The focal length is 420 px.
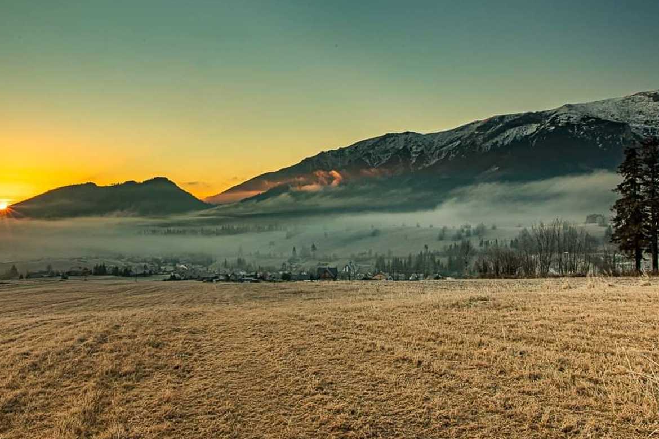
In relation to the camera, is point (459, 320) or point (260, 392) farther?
point (459, 320)

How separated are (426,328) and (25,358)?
14633 millimetres

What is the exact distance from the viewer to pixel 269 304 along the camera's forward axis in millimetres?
29656

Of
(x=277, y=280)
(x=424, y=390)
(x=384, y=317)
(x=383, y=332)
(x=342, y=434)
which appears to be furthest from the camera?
(x=277, y=280)

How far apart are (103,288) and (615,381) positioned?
55.6 meters

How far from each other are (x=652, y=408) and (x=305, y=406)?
720cm

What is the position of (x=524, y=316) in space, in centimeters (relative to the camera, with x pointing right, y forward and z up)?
(807, 1807, -406)

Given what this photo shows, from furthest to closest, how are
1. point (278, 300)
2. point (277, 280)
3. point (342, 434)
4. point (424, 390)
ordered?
point (277, 280)
point (278, 300)
point (424, 390)
point (342, 434)

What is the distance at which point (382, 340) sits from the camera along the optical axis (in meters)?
15.7

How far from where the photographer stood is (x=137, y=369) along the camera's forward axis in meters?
13.8

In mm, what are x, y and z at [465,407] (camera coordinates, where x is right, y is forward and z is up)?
(2993, 9665, -4174)

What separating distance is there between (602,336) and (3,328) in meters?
27.1

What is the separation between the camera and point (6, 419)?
32.9ft

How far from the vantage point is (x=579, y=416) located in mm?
8831

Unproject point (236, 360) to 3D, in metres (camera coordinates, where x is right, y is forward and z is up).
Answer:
(-3.15, 14.33, -4.76)

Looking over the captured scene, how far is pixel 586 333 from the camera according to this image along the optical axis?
14662 mm

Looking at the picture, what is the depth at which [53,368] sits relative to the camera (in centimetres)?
1377

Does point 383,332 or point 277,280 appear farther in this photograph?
point 277,280

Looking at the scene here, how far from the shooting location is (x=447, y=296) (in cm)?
2597

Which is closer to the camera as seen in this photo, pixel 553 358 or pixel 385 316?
pixel 553 358

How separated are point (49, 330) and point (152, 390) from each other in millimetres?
12551

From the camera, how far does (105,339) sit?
17.6m

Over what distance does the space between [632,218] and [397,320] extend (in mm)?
43825
